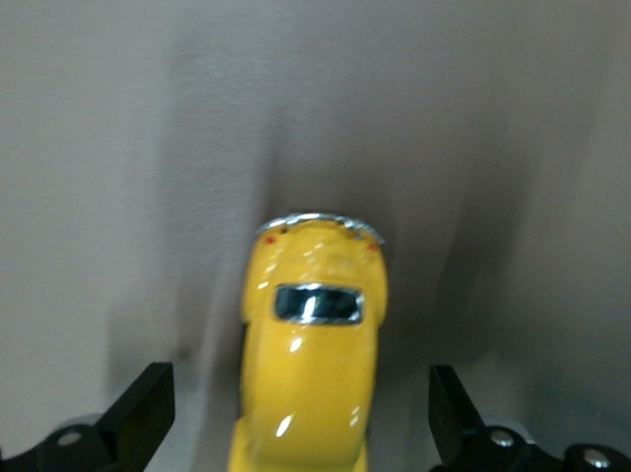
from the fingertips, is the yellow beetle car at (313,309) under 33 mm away nope
